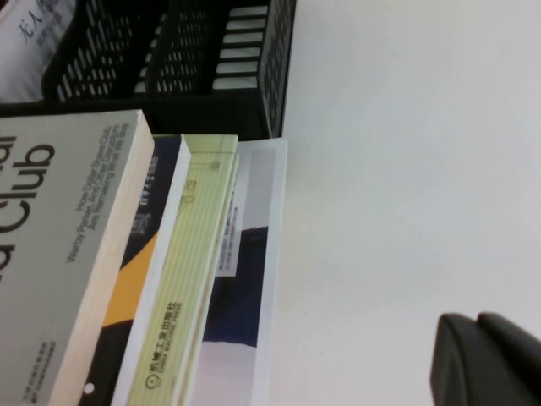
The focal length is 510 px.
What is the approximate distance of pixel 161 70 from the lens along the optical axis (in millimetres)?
404

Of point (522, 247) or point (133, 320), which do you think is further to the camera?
point (522, 247)

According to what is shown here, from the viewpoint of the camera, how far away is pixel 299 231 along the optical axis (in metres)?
0.40

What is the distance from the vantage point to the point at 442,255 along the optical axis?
369mm

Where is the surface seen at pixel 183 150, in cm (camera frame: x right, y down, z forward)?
(-5.1, -3.8, 30.7)

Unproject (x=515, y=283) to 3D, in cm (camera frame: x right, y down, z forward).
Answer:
(16.7, 4.7, 35.0)

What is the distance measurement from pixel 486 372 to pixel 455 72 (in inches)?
17.07

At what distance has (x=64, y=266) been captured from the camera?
0.773 ft

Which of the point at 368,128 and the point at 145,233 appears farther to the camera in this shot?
the point at 368,128

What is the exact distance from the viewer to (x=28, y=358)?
0.21 m

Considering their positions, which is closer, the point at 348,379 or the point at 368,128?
the point at 348,379

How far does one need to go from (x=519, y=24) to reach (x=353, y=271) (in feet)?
1.03

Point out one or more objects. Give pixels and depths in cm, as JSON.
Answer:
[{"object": "yellow-green book", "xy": [182, 279], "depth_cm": 27.1}]

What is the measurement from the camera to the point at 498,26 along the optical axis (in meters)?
0.50

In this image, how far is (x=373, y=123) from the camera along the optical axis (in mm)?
449

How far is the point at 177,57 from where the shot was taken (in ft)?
1.43

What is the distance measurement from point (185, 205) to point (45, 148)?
0.266ft

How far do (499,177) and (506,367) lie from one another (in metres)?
0.34
